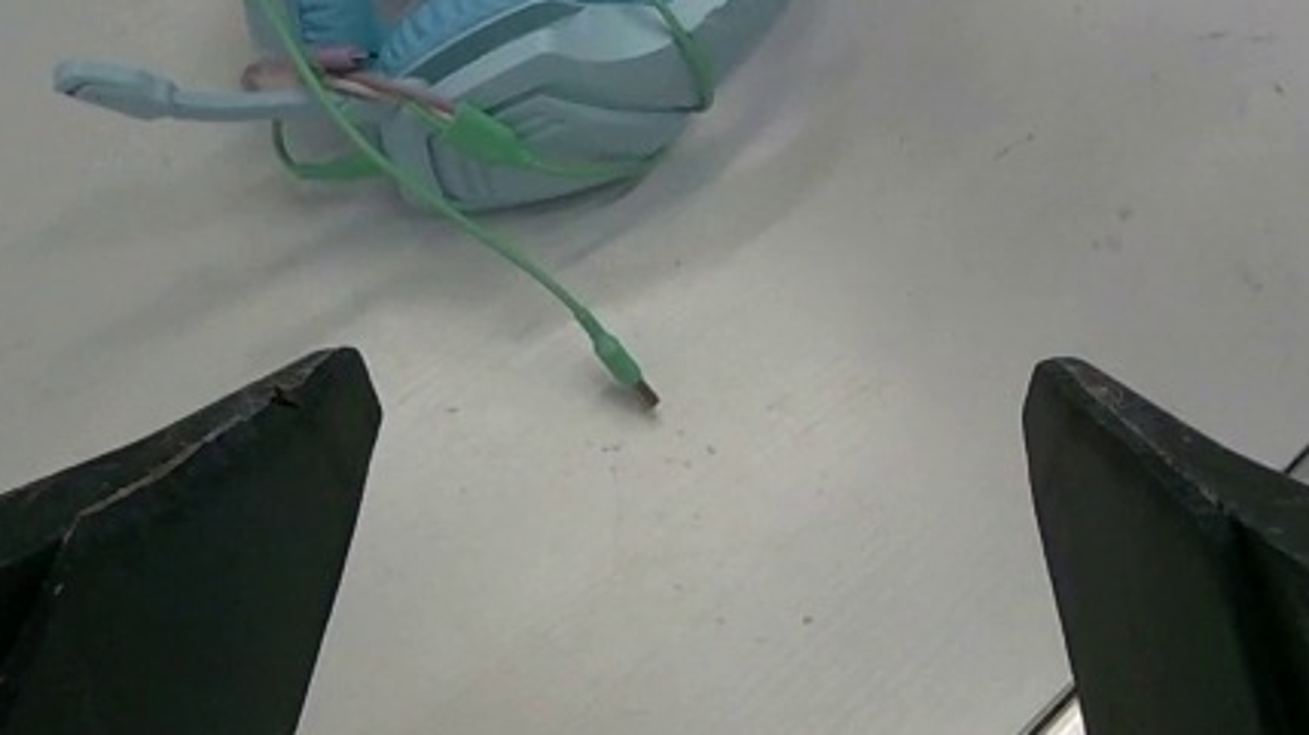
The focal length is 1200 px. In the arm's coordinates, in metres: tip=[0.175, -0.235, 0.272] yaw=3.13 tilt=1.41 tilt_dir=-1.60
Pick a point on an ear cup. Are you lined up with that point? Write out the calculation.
Ear cup: pixel (443, 19)
Going straight down, the gripper lands at: (627, 716)
Gap right in the image ~ -0.073 m
Gap up in the image ~ 0.201 m
Image right, in the arm's axes = (cos(yaw), sin(yaw)) = (cos(3.13), sin(3.13)) = (-1.000, 0.012)
Image up, in the arm's axes = (-sin(yaw), cos(yaw)) = (-0.012, -1.000)
Move = gap right * image right + gap up * image up = -0.073 * (-1.000, 0.012) + 0.201 * (-0.012, -1.000) = (0.071, -0.202) m
New position = tip + move = (0.175, -0.235) + (0.071, -0.202) = (0.246, -0.437) m
Length of the move = sqrt(0.071**2 + (-0.202)**2) = 0.214 m
Lined up (within 0.02 m)? 0.214 >= 0.02, so no
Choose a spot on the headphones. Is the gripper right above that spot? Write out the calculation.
Headphones: pixel (532, 80)
Going straight down, the gripper lands at: (627, 716)
Gap right in the image ~ -0.043 m
Gap up in the image ~ 0.181 m
Image right, in the arm's axes = (cos(yaw), sin(yaw)) = (cos(3.13), sin(3.13)) = (-1.000, 0.012)
Image up, in the arm's axes = (-sin(yaw), cos(yaw)) = (-0.012, -1.000)
Move = gap right * image right + gap up * image up = -0.043 * (-1.000, 0.012) + 0.181 * (-0.012, -1.000) = (0.041, -0.182) m
New position = tip + move = (0.175, -0.235) + (0.041, -0.182) = (0.216, -0.417) m
Length of the move = sqrt(0.041**2 + (-0.182)**2) = 0.187 m
Lined up (within 0.02 m)? 0.187 >= 0.02, so no
